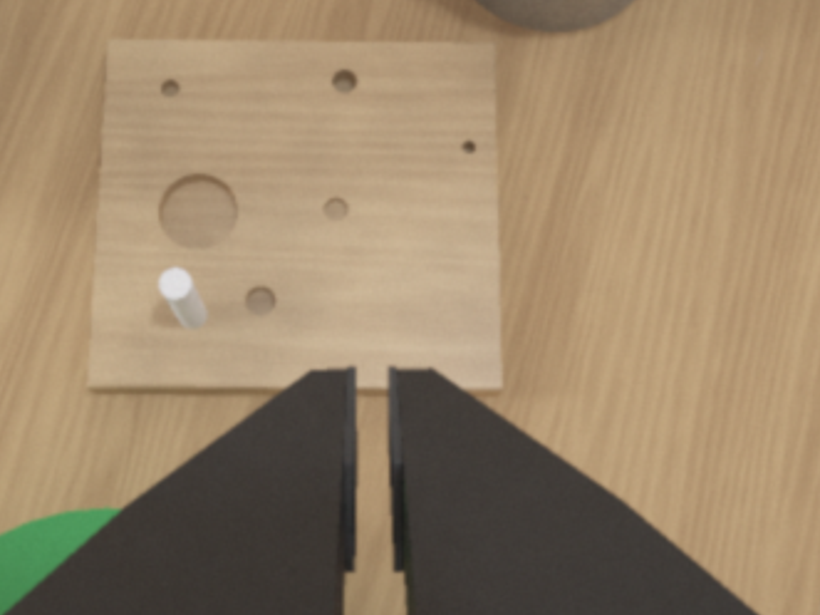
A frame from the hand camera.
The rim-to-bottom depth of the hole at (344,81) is 0.7 centimetres.
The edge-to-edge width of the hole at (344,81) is 0.8 centimetres.
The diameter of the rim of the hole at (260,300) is 0.9 centimetres.
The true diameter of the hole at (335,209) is 0.7 centimetres.
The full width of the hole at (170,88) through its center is 0.6 centimetres.
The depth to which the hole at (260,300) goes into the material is 0.5 centimetres.
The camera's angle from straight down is 15°.
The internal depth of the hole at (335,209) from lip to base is 0.3 centimetres.
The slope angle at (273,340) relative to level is 0°.
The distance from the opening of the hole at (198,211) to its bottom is 0.7 centimetres.
